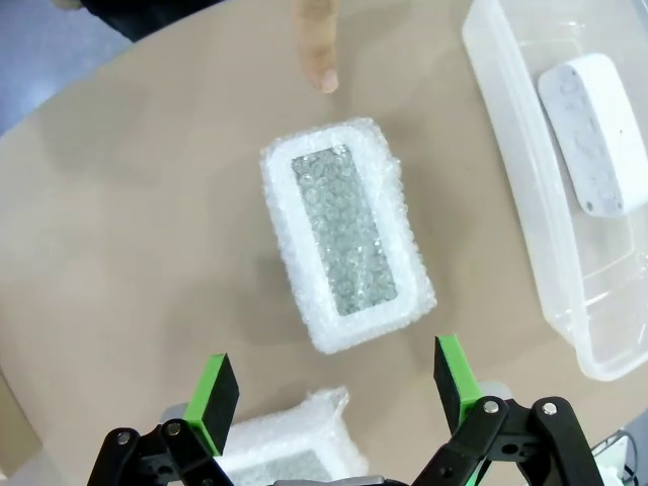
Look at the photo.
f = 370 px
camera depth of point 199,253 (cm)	29.6
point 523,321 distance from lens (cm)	30.5
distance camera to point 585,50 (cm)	27.2
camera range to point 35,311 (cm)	30.2
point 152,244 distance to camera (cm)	29.5
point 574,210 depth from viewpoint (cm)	29.2
